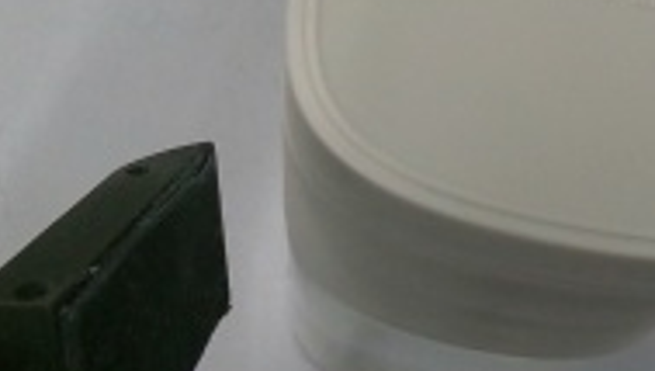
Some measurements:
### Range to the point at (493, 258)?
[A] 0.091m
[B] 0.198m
[A] 0.091m

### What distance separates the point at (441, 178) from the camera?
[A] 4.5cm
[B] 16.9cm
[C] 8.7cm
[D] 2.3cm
[C] 8.7cm

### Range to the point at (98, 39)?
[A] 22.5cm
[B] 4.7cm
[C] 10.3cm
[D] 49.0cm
[A] 22.5cm

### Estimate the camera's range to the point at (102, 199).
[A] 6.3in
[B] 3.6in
[B] 3.6in

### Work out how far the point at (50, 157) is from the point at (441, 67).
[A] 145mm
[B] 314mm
[A] 145mm

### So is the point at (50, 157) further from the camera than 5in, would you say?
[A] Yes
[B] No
[A] Yes

